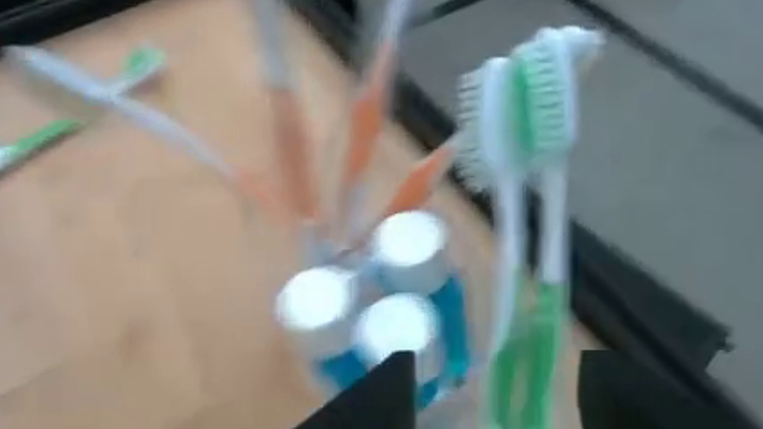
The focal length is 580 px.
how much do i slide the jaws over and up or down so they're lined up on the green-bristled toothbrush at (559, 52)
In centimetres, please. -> 1.5 cm right / 5.7 cm up
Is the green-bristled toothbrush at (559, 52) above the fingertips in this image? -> yes
